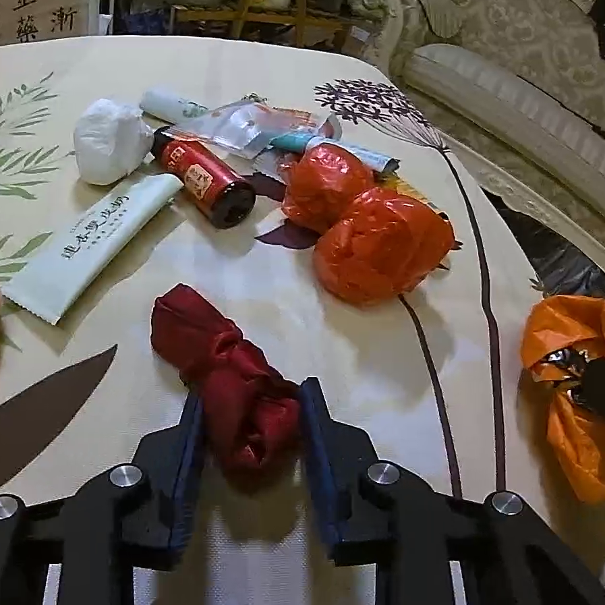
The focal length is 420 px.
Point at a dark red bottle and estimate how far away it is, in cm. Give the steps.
Pixel: (208, 175)
Edges: (184, 191), (220, 157)
Apparent span = √((220 - 184)² + (191 - 157)²) = 50 px
Physical span ≈ 2.3 cm
Distance from the camera = focal length · physical span / apparent span = 420 · 2.3 / 50 = 19.3 cm
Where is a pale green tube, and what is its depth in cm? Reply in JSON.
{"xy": [99, 239], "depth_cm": 15.8}
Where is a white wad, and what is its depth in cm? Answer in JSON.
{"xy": [105, 141], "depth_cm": 17.6}
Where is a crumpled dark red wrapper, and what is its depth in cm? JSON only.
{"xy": [226, 368], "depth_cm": 11.9}
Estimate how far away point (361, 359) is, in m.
0.155
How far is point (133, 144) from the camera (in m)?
0.183
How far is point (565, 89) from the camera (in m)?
1.342
